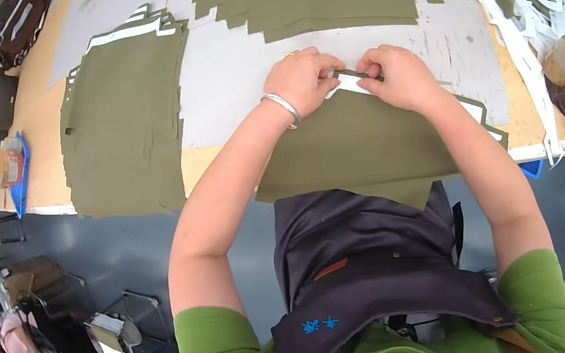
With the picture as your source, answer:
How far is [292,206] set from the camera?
0.51 metres

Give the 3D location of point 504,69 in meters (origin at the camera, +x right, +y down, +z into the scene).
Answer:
(0.358, -0.178, 0.287)

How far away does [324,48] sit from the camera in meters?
0.36

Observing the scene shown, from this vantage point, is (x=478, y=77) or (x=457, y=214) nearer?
(x=478, y=77)

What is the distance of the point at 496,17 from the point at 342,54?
302mm

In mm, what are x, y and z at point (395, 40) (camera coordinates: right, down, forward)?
(165, -208, 333)

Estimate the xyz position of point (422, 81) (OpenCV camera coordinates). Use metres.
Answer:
(0.157, -0.110, 0.255)

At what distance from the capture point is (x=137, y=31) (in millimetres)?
429

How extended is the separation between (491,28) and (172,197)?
629mm

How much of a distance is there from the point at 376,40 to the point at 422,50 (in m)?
0.07

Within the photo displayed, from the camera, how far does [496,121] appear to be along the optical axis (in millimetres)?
292

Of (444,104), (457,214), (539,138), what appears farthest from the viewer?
(457,214)

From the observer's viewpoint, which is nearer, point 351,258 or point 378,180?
point 378,180

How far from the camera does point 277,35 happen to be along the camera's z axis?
1.224 ft

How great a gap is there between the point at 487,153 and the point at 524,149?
16.4cm

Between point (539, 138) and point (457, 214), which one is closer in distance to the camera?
point (539, 138)

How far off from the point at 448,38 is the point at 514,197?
27.0 cm

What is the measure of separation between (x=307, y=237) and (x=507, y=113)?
406 mm

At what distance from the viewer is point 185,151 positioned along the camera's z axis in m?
0.41

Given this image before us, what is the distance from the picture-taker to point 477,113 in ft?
0.98

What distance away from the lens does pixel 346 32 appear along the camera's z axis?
1.155 feet

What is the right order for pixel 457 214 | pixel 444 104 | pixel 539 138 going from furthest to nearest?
1. pixel 457 214
2. pixel 539 138
3. pixel 444 104

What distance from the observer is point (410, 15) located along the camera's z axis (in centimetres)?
32.6
